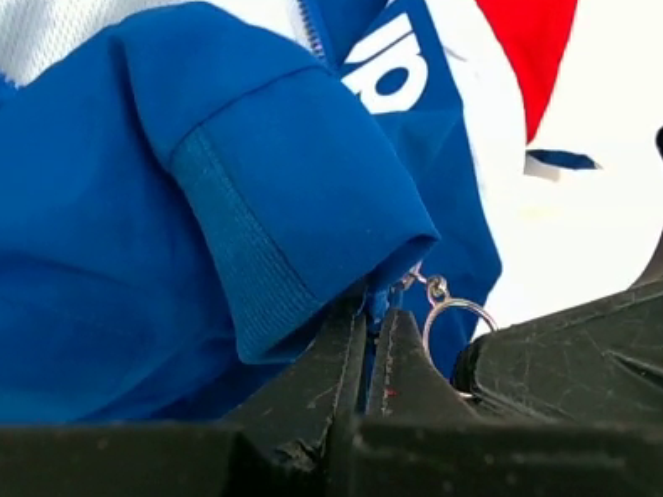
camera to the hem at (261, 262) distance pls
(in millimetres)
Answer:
134
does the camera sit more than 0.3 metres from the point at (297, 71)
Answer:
No.
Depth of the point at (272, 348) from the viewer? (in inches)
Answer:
5.5
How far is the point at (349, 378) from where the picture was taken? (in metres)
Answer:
0.102
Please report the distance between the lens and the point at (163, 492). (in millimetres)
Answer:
35
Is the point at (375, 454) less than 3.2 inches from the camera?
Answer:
Yes.
